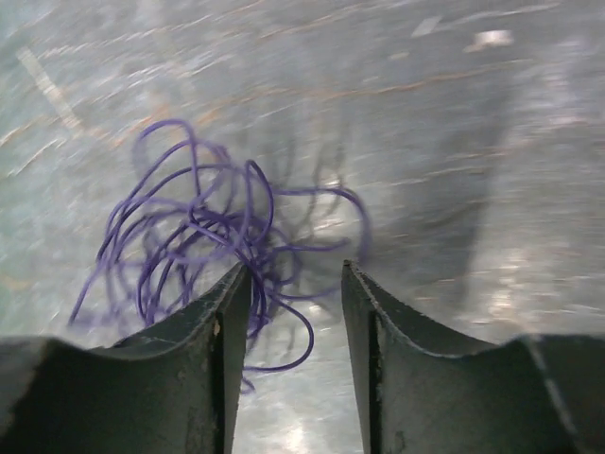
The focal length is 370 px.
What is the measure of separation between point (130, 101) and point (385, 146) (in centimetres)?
13.5

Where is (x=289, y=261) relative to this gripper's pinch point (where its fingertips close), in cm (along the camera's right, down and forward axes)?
(-0.3, -0.3, 1.8)

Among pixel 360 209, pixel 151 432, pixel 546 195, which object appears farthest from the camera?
pixel 360 209

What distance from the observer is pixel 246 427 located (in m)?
0.189

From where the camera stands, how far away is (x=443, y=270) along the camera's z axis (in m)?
0.142

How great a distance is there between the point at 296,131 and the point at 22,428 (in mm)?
142

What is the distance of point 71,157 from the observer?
214mm

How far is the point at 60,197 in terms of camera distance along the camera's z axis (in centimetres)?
22.2

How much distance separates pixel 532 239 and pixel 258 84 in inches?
4.94

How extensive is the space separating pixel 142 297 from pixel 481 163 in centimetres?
18.1

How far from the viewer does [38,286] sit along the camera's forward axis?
9.50 inches

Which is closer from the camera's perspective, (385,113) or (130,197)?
(385,113)

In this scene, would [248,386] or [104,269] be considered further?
[104,269]

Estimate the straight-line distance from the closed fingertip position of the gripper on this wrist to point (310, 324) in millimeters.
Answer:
32

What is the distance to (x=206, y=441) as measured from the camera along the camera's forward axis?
79mm

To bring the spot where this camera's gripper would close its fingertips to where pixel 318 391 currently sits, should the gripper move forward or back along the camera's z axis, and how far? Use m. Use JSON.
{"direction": "forward", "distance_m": 0.021}

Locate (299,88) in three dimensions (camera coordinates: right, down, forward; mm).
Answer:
(-1, -59, 156)

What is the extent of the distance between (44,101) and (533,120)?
9.92 inches

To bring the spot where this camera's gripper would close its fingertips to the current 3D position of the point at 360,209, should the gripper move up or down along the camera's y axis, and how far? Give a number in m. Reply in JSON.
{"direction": "up", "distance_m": 0.026}

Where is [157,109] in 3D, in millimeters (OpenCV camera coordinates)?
(-72, -60, 186)

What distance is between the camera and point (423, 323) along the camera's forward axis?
0.086 m

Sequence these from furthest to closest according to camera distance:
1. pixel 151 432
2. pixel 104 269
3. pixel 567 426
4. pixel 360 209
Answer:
pixel 104 269 > pixel 360 209 > pixel 151 432 > pixel 567 426

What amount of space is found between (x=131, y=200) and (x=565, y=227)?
198 mm

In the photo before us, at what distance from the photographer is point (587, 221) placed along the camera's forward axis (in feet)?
0.402

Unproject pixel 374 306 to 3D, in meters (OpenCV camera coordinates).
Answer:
(0.020, 0.021, 0.098)

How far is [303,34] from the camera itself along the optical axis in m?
0.152

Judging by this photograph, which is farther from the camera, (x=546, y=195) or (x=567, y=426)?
(x=546, y=195)
